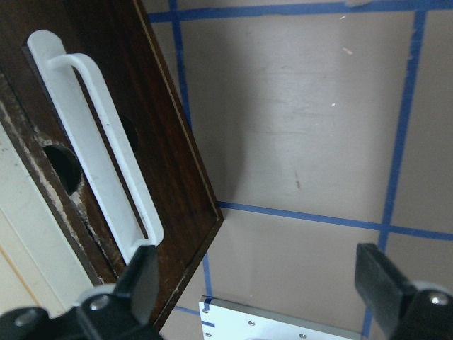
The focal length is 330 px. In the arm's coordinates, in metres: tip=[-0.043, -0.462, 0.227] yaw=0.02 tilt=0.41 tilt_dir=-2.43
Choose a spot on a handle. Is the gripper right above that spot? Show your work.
Handle: pixel (55, 64)
Spot straight below the gripper: (315, 111)
Gap right in the picture ≈ -0.163 m
Gap up in the picture ≈ 0.071 m
Picture right, in the arm's axes = (cos(yaw), sin(yaw)) = (cos(0.02), sin(0.02)) = (1.000, 0.020)
Picture up, in the arm's axes = (-sin(yaw), cos(yaw)) = (-0.020, 1.000)
Move = gap right × picture right + gap up × picture up = -0.163 × (1.000, 0.020) + 0.071 × (-0.020, 1.000) = (-0.164, 0.068) m
New position = tip + move = (-0.043, -0.462) + (-0.164, 0.068) = (-0.207, -0.394) m
Distance to move = √((-0.164)² + 0.068²) = 0.178 m
Lined up (within 0.02 m)? 0.178 ≥ 0.02, so no
